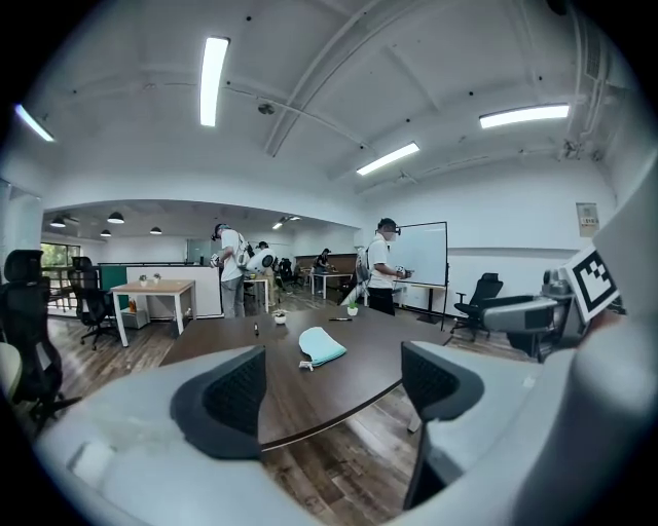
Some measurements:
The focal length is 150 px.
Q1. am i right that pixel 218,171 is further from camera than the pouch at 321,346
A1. yes

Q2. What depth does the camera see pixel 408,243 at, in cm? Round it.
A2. 218 cm

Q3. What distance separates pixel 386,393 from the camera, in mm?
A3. 358 mm

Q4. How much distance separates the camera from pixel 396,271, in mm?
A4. 1576 mm

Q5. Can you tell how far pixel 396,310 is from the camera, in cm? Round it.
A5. 318 cm

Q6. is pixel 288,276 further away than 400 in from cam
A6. no

